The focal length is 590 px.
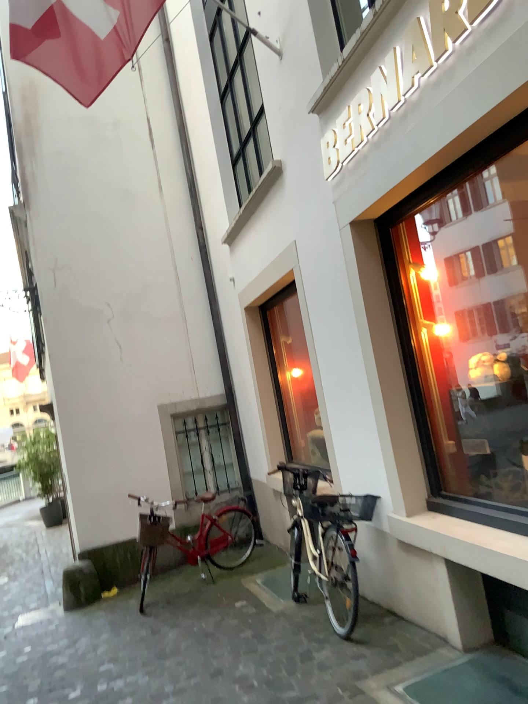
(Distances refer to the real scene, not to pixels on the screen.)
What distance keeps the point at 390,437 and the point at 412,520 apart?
1.67 feet

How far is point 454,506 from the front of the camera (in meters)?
3.50

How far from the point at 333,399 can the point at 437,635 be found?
1740mm

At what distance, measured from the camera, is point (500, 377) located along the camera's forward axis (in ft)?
12.4

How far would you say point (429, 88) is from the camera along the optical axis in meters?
2.82

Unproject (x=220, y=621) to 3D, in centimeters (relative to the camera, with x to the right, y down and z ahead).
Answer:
(-35, 230, 487)

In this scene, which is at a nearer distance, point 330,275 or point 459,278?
point 459,278

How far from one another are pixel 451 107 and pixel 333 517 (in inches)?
102

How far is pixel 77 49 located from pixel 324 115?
5.55 ft

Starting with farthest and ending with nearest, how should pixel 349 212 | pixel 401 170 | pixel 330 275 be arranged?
pixel 330 275 → pixel 349 212 → pixel 401 170

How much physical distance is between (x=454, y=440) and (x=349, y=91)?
228 cm

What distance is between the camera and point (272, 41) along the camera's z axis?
455cm

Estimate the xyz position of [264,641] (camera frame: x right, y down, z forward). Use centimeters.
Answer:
(1, 214, 423)

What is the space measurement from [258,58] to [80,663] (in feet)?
16.6

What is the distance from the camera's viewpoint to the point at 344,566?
409 centimetres

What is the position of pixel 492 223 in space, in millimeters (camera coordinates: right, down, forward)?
(1660, -880, 4246)

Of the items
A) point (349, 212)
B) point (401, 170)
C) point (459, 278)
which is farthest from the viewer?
point (459, 278)

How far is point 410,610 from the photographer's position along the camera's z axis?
3.86 metres

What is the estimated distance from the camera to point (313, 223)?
438 cm

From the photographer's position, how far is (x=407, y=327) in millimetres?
3789

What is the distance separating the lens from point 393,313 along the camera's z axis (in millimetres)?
3832

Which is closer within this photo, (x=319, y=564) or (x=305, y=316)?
(x=319, y=564)
